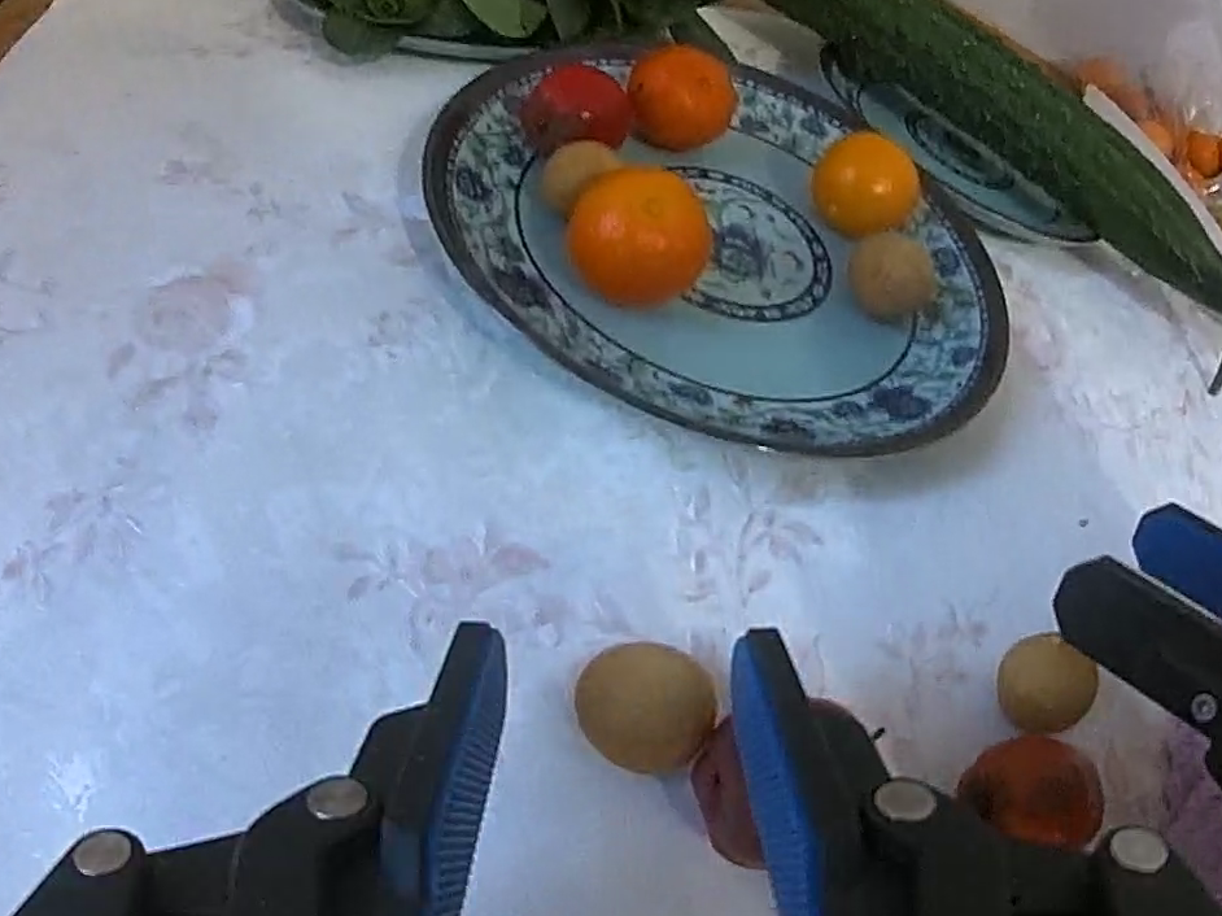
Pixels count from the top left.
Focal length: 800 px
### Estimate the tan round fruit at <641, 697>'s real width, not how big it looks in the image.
Approx. 0.024 metres.

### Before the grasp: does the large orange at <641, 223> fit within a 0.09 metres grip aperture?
Yes.

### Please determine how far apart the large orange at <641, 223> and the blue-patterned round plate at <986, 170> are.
Approx. 0.214 metres.

